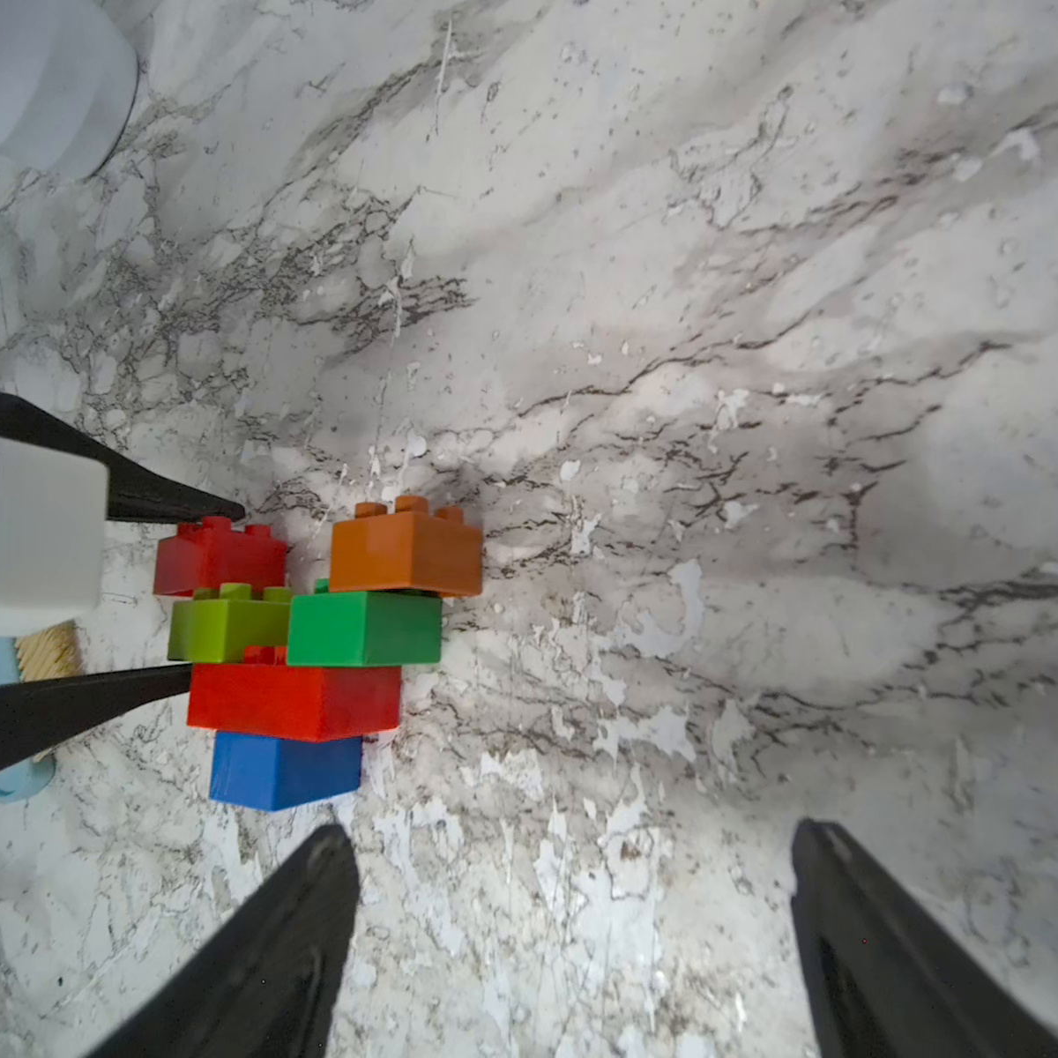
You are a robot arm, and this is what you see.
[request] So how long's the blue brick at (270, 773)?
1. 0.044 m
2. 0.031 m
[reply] 1
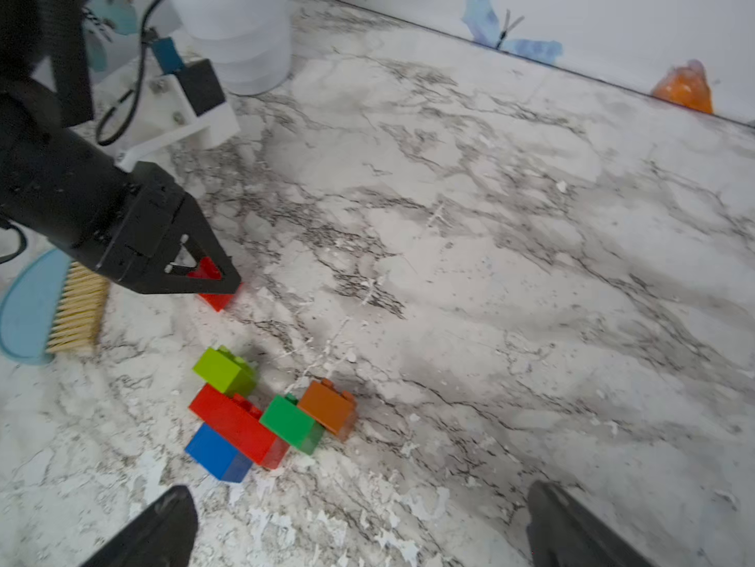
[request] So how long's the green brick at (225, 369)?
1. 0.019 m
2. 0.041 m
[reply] 2
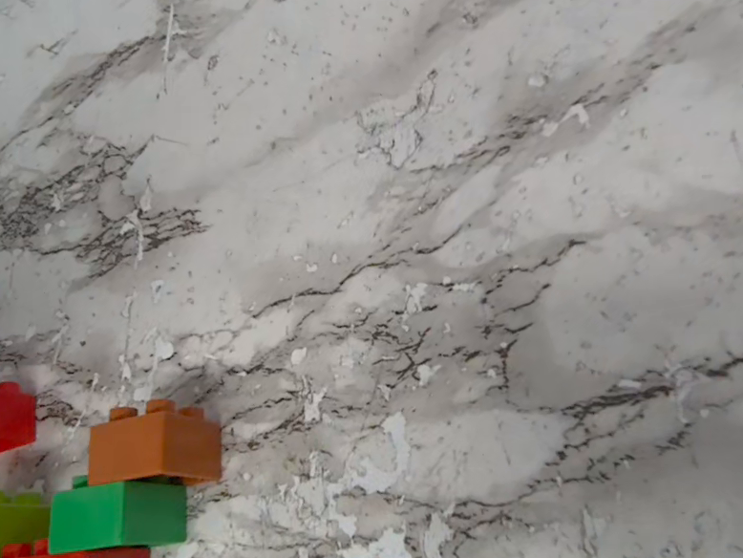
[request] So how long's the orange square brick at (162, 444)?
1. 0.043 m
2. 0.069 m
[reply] 1
